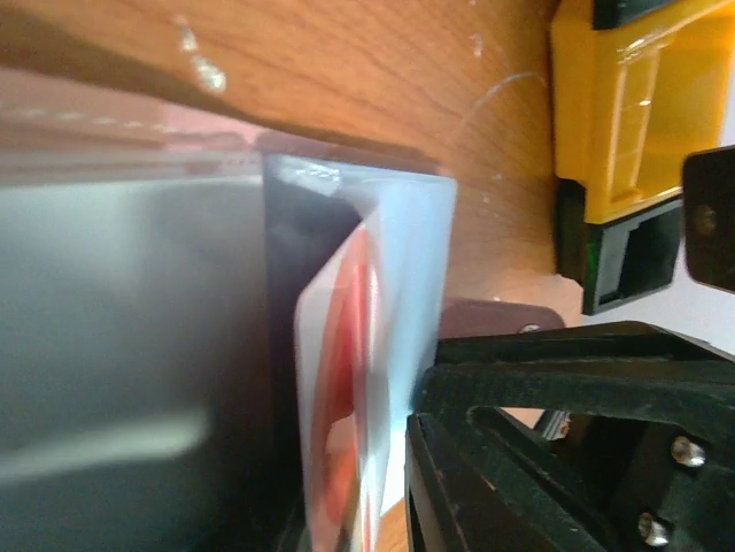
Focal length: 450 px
How far is the surface at (648, 392) from where the picture was taken in inches?
approximately 4.0 inches

Guess how far the surface at (660, 146) is from the lens. (Unit: inches)
approximately 10.4 inches

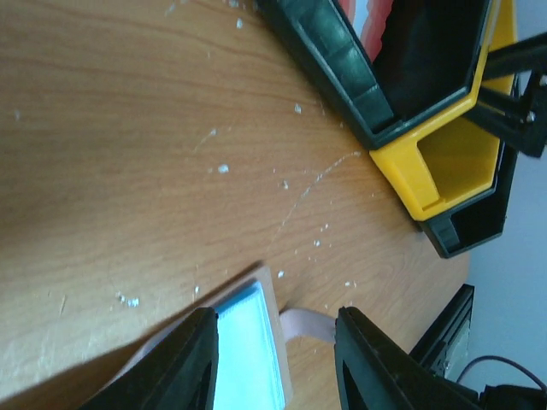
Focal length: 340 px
How far is the surface at (232, 343) from where the picture was taken in inches?
approximately 6.6 inches

Guess how far the surface at (179, 20) is from the lens. (Unit: inches)
approximately 5.5 inches

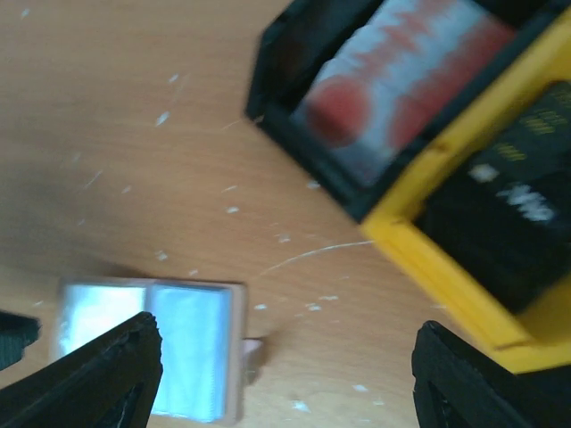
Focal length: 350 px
How far is the surface at (47, 231) from where the picture was taken in inches?
approximately 12.7 inches

Guess how far the surface at (451, 407) is from the lens. (Unit: inches)
approximately 3.0 inches

